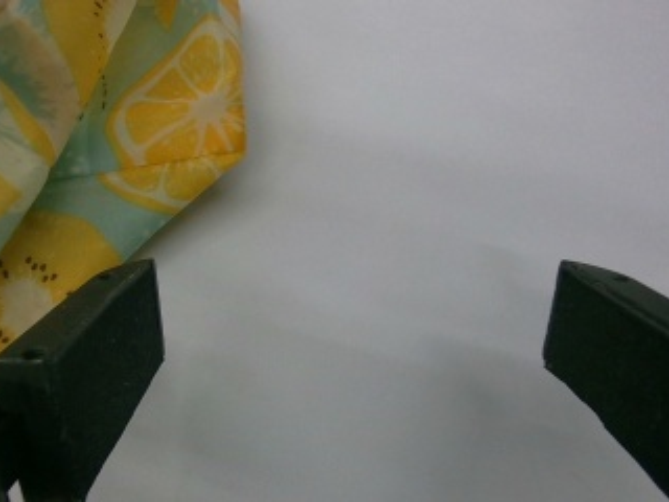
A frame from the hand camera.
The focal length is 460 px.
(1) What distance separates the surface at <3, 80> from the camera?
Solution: Depth: 9.0 cm.
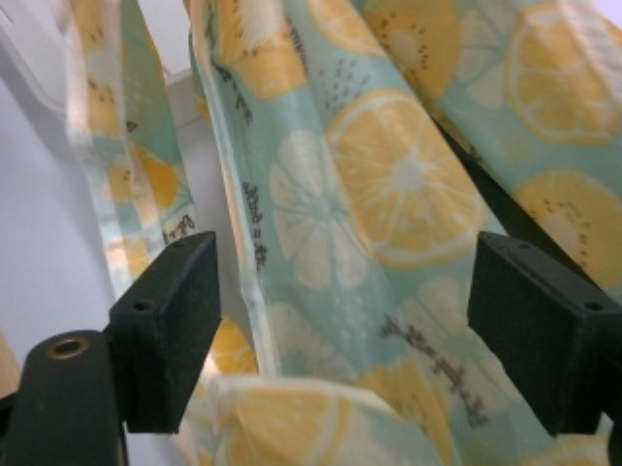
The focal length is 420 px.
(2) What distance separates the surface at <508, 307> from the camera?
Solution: Depth: 8.3 cm.
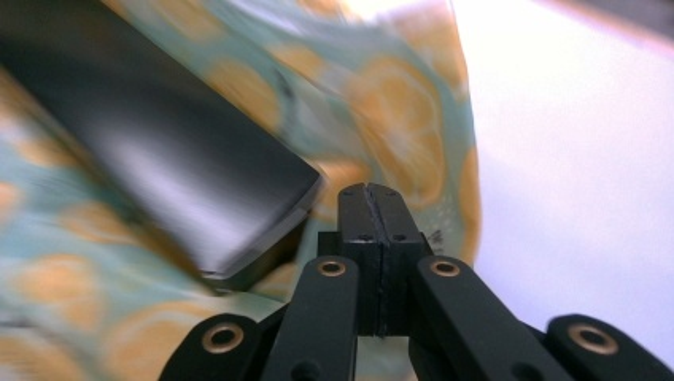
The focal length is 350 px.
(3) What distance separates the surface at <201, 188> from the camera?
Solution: Depth: 10.9 cm.
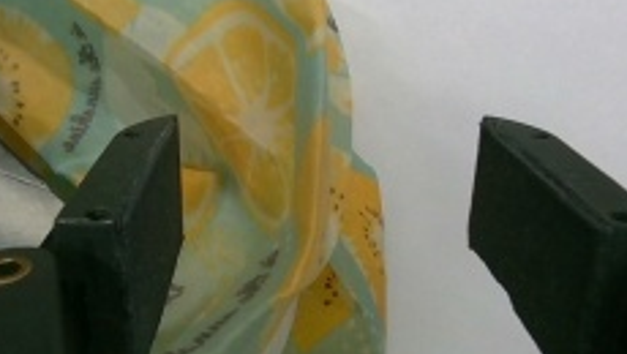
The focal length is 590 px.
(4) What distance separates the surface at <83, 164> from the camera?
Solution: Depth: 14.2 cm.
